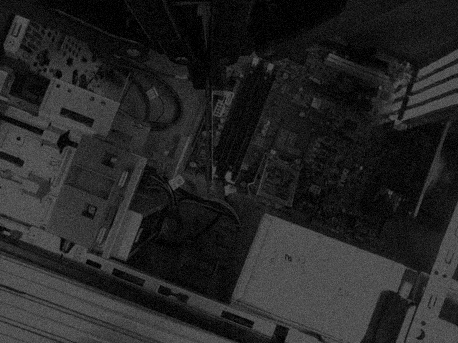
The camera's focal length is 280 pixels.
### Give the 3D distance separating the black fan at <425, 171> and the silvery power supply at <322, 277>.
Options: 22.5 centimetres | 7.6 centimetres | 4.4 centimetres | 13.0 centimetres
13.0 centimetres

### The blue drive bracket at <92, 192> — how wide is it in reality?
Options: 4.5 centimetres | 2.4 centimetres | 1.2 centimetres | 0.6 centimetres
4.5 centimetres

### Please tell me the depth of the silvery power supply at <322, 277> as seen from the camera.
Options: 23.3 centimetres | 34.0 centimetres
23.3 centimetres

